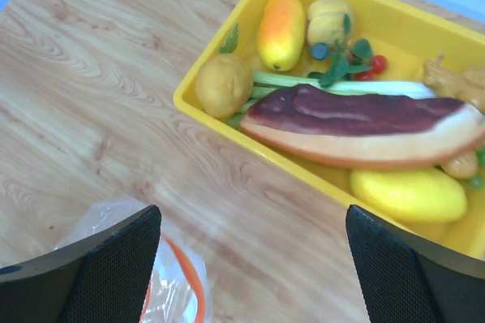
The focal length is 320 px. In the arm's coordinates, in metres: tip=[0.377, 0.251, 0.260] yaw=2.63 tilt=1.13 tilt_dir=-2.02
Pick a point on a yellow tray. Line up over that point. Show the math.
Yellow tray: pixel (409, 35)
Going straight down, the gripper lands at: (280, 240)
Error right in the image ≈ 0.168 m
Error up in the image ≈ 0.246 m
Image right, in the arm's axes = (cos(yaw), sin(yaw)) = (cos(2.63), sin(2.63)) = (-0.872, 0.490)
Image up, in the arm's axes = (-sin(yaw), cos(yaw)) = (-0.490, -0.872)
Move = error right × image right + error up × image up = 0.168 × (-0.872, 0.490) + 0.246 × (-0.490, -0.872) = (-0.267, -0.132) m
Target = tip + move = (0.377, 0.251) + (-0.267, -0.132) = (0.110, 0.119) m
Length of the move = √((-0.267)² + (-0.132)²) = 0.298 m
Already lined up (within 0.02 m)? 0.298 ≥ 0.02, so no
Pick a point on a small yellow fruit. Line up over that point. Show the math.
Small yellow fruit: pixel (411, 196)
Going straight down, the gripper lands at: (280, 240)
Error right in the image ≈ 0.138 m
Error up in the image ≈ 0.040 m
Image right, in the arm's axes = (cos(yaw), sin(yaw)) = (cos(2.63), sin(2.63)) = (-0.872, 0.490)
Image up, in the arm's axes = (-sin(yaw), cos(yaw)) = (-0.490, -0.872)
Move = error right × image right + error up × image up = 0.138 × (-0.872, 0.490) + 0.040 × (-0.490, -0.872) = (-0.140, 0.033) m
Target = tip + move = (0.377, 0.251) + (-0.140, 0.033) = (0.237, 0.284) m
Length of the move = √((-0.140)² + 0.033²) = 0.144 m
Already lined up (within 0.02 m)? 0.144 ≥ 0.02, so no
